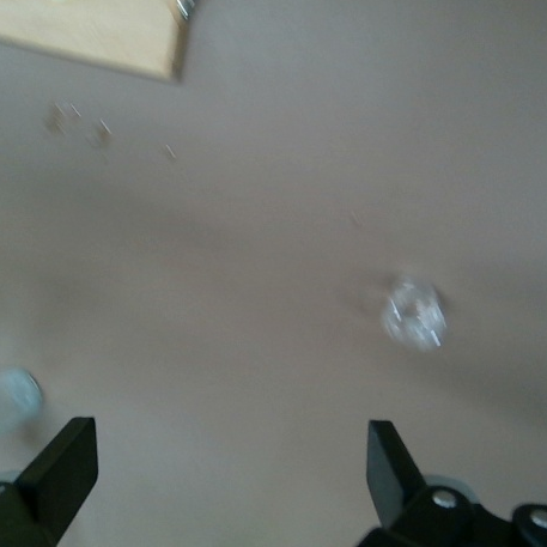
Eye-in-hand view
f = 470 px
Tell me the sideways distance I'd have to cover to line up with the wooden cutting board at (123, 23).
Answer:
left: 12.9 cm
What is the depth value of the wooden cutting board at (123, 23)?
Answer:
46.2 cm
